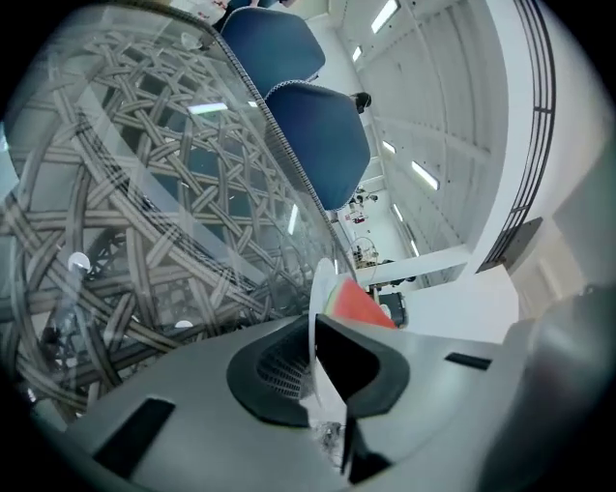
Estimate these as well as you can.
Tell me the distance between point column 432, row 317 and point column 411, row 250. Measure in centimeters. No need to be exact.
Answer: approx. 341 cm
Point column 262, row 194 or point column 338, row 224, farther from camera?
Answer: point column 338, row 224
i need the depth for point column 395, row 125
Measure in centimeters. No need to be exact.
Answer: approx. 326 cm
Say the depth of point column 432, row 317. Measure in centimeters. No need to be exact.
Answer: approx. 209 cm
From the camera, how far is point column 411, row 250 in centimeters? No need to be exact.
Answer: approx. 487 cm
